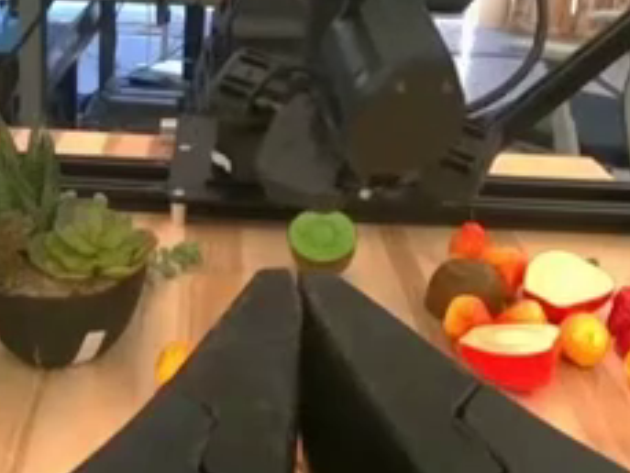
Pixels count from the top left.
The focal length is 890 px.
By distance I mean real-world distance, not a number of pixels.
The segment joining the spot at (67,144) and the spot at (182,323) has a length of thirty-two centimetres.
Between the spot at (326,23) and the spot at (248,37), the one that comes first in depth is the spot at (326,23).
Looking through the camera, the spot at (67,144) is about eighty-two centimetres away.
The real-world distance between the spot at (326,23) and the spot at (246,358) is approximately thirty-nine centimetres.
